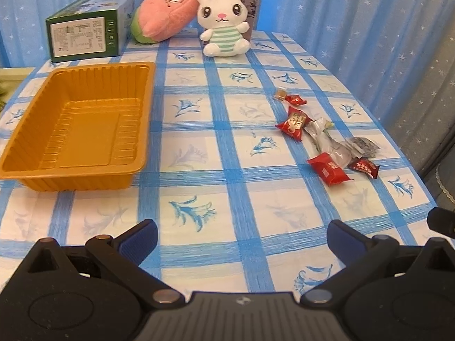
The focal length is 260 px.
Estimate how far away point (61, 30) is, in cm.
47.3
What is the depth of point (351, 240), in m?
0.100
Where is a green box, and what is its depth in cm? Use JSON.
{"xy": [91, 27], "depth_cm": 49.8}
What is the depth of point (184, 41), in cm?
68.6
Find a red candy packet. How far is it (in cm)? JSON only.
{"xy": [330, 171], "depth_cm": 36.6}
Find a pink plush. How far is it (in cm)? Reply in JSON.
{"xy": [161, 16], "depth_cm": 57.9}
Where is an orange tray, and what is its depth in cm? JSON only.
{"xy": [82, 133], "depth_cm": 37.2}
